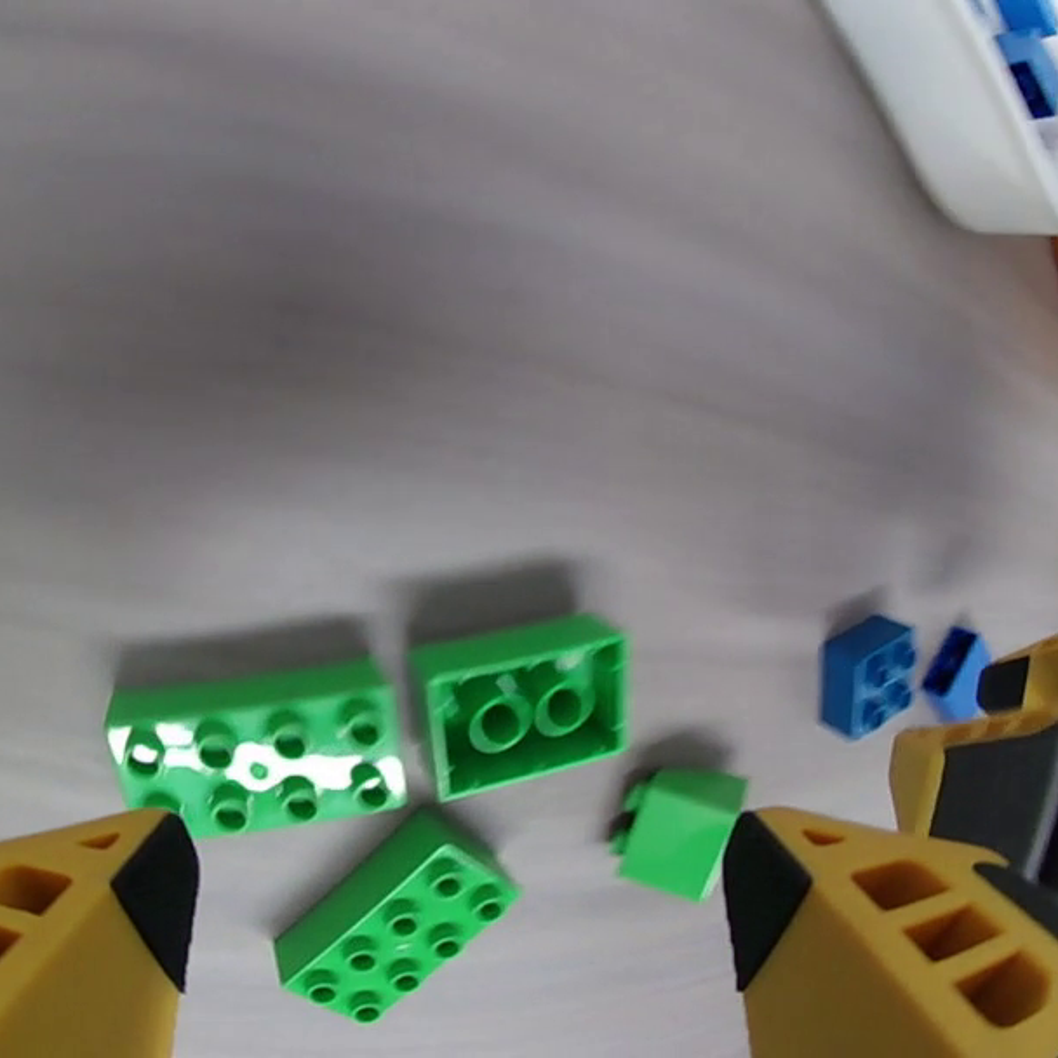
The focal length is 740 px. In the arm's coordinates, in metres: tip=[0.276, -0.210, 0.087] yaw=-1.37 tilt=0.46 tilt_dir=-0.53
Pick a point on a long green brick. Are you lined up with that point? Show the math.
Long green brick: at (272, 750)
Where the gripper would land: (353, 703)
Gap right in the image: about -0.019 m
Gap up in the image: about -0.007 m
Image right, in the arm's axes = (cos(yaw), sin(yaw)) = (cos(-1.37), sin(-1.37)) = (0.199, -0.980)
Image up, in the arm's axes = (-sin(yaw), cos(yaw)) = (0.980, 0.199)
Move = gap right * image right + gap up * image up = -0.019 * (0.199, -0.980) + (-0.007) * (0.980, 0.199) = (-0.011, 0.017) m
New position = tip + move = (0.276, -0.210) + (-0.011, 0.017) = (0.265, -0.193) m
Length of the move = sqrt((-0.011)^2 + 0.017^2) = 0.02025 m
Lined up (within 0.02 m)? 0.02025 >= 0.02, so no
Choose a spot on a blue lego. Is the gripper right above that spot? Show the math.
Blue lego: at (870, 658)
Where the gripper would land: (353, 703)
Gap right in the image: about 0.166 m
Gap up in the image: about -0.013 m, ignoring height (the point only appears above the landing spot because of the viewpoint)
Image right, in the arm's axes = (cos(yaw), sin(yaw)) = (cos(-1.37), sin(-1.37)) = (0.199, -0.980)
Image up, in the arm's axes = (-sin(yaw), cos(yaw)) = (0.980, 0.199)
Move = gap right * image right + gap up * image up = 0.166 * (0.199, -0.980) + (-0.013) * (0.980, 0.199) = (0.020, -0.165) m
New position = tip + move = (0.276, -0.210) + (0.020, -0.165) = (0.296, -0.375) m
Length of the move = sqrt(0.020^2 + (-0.165)^2) = 0.166 m
Lined up (within 0.02 m)? 0.166 >= 0.02, so no
